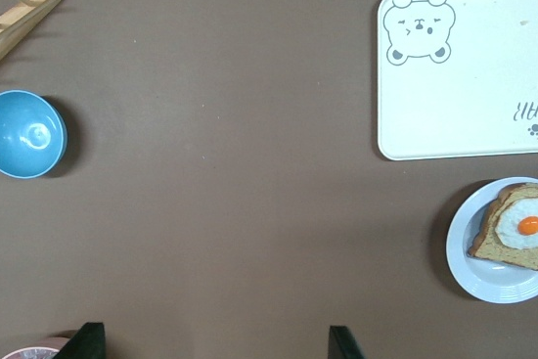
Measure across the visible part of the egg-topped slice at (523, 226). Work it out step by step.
Actual size ≈ 8.1 cm
Edges: (523, 199), (523, 248)
Size in the image = 248 - 199 = 49 px
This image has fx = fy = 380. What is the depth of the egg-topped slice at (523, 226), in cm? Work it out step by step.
Depth = focal length · actual size / size in the image = 380 · 8.1 / 49 = 62.8 cm
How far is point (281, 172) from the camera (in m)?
0.646
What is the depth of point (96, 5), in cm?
60.3
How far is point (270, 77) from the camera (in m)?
0.621
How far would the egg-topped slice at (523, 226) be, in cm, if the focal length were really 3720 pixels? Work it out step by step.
Depth = focal length · actual size / size in the image = 3720 · 8.1 / 49 = 614.9 cm
